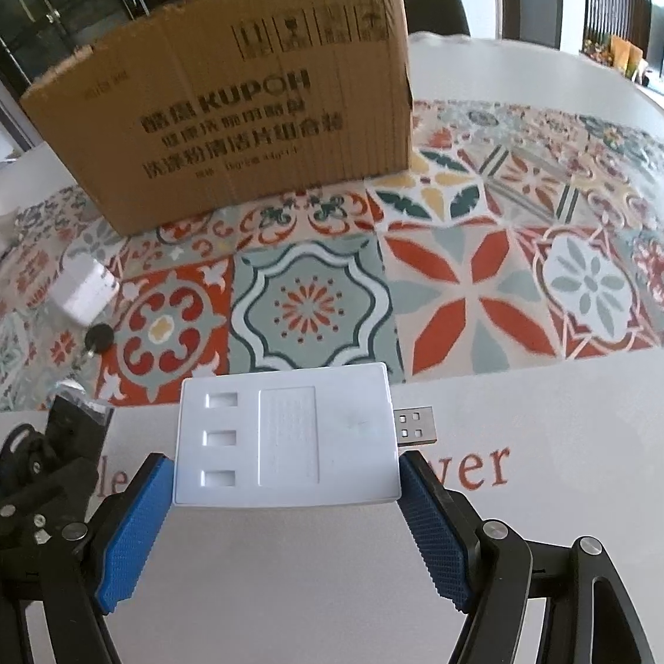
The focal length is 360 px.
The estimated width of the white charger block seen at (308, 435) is 5cm.
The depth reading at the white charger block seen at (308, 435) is 11cm.
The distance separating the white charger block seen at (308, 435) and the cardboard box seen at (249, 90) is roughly 19cm.
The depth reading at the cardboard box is 16cm.
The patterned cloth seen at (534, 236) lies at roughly 19cm from the camera.
